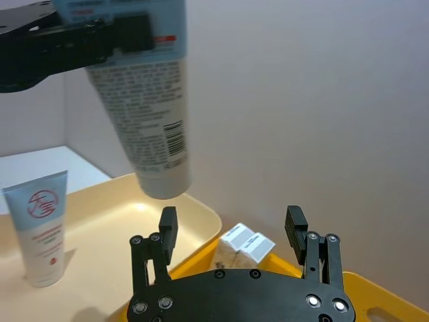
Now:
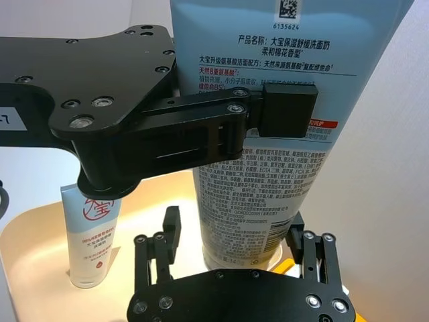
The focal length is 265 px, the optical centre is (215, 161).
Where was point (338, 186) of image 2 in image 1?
[252, 159]
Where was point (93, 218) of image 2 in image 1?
[39, 216]
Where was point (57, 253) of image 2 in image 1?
[12, 263]
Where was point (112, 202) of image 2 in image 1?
[56, 200]
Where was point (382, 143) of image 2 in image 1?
[273, 117]
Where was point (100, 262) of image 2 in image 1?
[54, 259]
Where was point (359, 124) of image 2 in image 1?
[255, 106]
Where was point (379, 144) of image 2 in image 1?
[271, 119]
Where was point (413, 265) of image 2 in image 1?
[313, 209]
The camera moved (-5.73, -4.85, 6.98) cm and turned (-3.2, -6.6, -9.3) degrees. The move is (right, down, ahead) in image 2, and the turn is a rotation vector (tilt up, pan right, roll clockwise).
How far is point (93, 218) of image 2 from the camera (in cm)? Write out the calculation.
Same point in image 1: (39, 216)
Lens distortion: small
With the camera's turn undone = (39, 216) rotated by (3.2, 6.6, 9.3) degrees = (76, 173)
Parallax in y = 173 - 218 = -45 px
Pixels from centre = 173 - 161 = 12 px
Depth = (focal length * move down - pixels from centre * move ahead) / parallax = (265 * (-4.85) - 12 * 6.98) / (-45) = (-1285.25 - 83.76) / (-45) = -1369.01 / (-45) = 30.4 cm
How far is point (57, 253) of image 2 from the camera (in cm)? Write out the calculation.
Same point in image 1: (12, 263)
Lens distortion: small
With the camera's turn undone = (12, 263) rotated by (3.2, 6.6, 9.3) degrees = (48, 211)
Parallax in y = 211 - 253 = -42 px
Pixels from centre = 211 - 161 = 50 px
Depth = (focal length * move down - pixels from centre * move ahead) / parallax = (265 * (-4.85) - 50 * 6.98) / (-42) = (-1285.25 - 349) / (-42) = -1634.25 / (-42) = 38.9 cm
